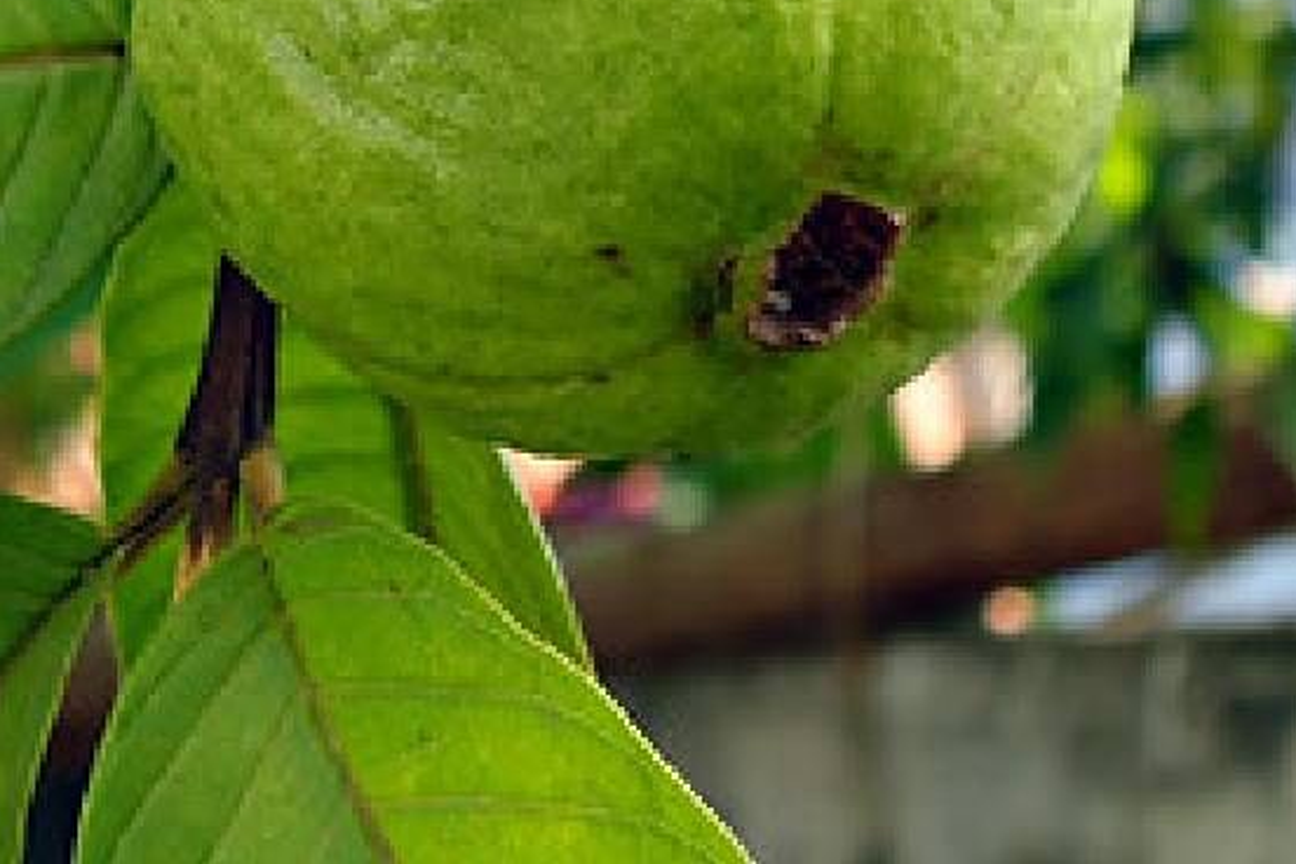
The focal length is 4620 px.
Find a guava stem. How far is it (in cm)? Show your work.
Location: (228, 407)
Edge pixels: (196, 574), (250, 273)
Size in the image = √((250 − 196)² + (574 − 273)²) = 306 px
True size ≈ 2.3 cm
Depth = focal length × true size ÷ size in the image = 4620 × 2.3 ÷ 306 = 34.7 cm
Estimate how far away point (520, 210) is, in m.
0.307
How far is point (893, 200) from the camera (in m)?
0.315
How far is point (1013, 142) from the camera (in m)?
0.318
